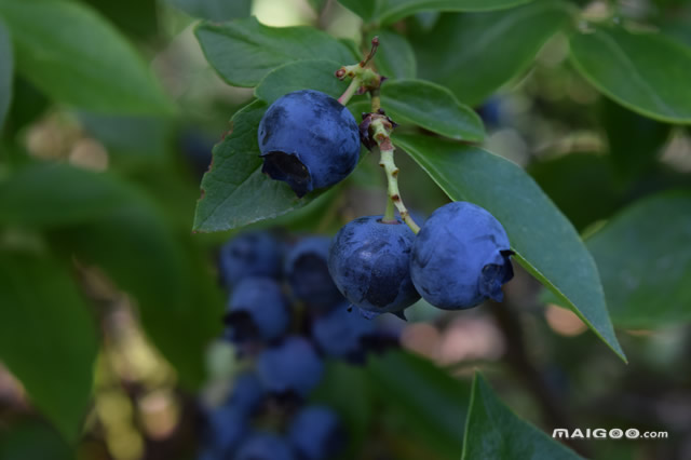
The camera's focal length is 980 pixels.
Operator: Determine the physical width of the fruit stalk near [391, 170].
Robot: 0.002m
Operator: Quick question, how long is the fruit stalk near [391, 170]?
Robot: 0.018m
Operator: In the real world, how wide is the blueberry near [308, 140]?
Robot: 0.014m
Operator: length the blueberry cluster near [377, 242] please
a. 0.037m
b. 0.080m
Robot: a
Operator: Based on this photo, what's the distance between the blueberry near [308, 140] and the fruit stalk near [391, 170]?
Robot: 0.012m
